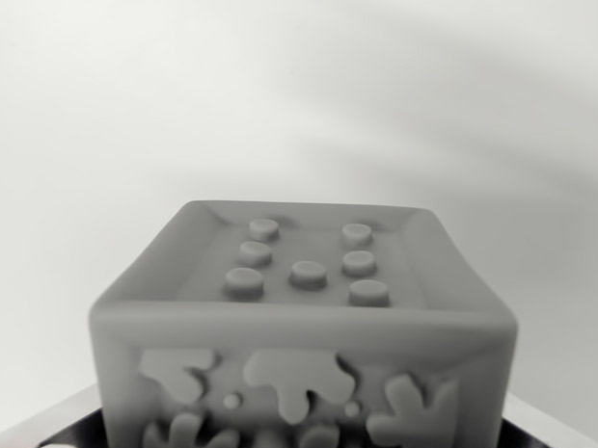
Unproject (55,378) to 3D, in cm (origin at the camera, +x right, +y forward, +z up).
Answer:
(-13.9, 28.3, -8.8)

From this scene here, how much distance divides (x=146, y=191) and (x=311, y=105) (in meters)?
0.10

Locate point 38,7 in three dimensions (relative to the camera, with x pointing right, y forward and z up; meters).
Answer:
(-0.120, 0.229, 0.100)

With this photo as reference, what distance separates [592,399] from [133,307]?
11.70 inches

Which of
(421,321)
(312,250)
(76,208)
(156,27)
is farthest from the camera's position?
(76,208)

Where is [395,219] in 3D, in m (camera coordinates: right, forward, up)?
(0.021, 0.106, 0.001)

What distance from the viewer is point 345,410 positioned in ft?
0.24

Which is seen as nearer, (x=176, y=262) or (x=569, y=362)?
(x=176, y=262)

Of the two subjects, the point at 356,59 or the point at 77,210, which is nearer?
the point at 356,59

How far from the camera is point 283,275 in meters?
0.08

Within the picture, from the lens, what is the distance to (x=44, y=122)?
244 mm

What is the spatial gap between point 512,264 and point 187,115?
0.18m

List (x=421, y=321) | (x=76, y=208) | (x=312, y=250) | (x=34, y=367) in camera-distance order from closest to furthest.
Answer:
(x=421, y=321), (x=312, y=250), (x=76, y=208), (x=34, y=367)

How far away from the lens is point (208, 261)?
8.7 centimetres

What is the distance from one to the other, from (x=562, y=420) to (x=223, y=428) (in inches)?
10.92

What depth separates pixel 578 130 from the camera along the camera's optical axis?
0.783 ft

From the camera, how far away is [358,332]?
6.8cm

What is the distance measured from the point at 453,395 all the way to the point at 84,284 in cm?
24.0

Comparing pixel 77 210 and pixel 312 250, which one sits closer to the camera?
pixel 312 250

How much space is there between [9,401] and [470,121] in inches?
11.76

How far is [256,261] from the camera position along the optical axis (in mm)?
86

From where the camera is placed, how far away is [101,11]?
0.751ft

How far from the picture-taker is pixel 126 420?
7.5 cm
